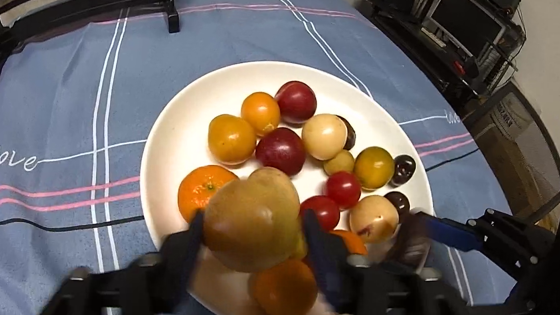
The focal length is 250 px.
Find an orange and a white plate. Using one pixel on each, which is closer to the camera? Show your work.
Orange: pixel (203, 182), depth: about 14.9 cm
White plate: pixel (176, 148), depth: about 19.0 cm
Comparison: 14.9 < 19.0
Answer: orange
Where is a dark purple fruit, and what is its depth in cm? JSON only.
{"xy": [404, 164], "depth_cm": 20.0}
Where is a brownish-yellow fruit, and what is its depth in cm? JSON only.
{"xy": [252, 225], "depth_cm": 9.6}
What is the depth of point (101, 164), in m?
0.187
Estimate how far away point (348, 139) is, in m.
0.217
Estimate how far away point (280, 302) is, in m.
0.118
